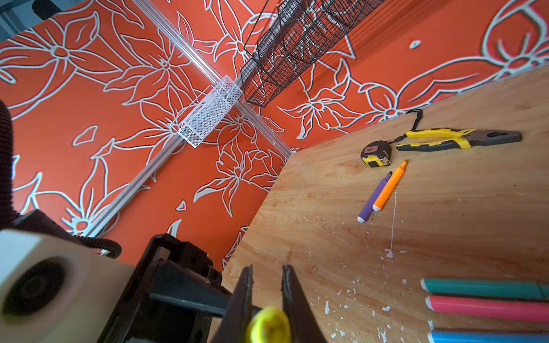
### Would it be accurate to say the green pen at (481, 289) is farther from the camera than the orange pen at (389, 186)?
no

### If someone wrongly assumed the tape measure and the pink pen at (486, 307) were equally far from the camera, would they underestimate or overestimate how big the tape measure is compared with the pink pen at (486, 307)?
underestimate

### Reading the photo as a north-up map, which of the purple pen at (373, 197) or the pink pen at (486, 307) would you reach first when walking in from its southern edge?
the pink pen

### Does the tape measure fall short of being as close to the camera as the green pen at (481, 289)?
yes

